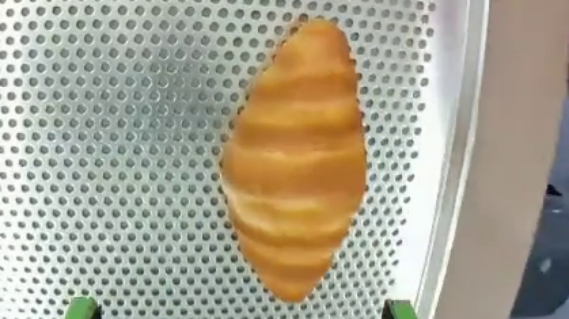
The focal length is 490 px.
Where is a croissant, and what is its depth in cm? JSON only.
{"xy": [295, 149], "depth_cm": 21.4}
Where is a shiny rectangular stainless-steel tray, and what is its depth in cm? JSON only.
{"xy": [29, 71], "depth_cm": 22.6}
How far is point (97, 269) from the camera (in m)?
0.267
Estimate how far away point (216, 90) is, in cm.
24.3
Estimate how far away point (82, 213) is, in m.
0.254
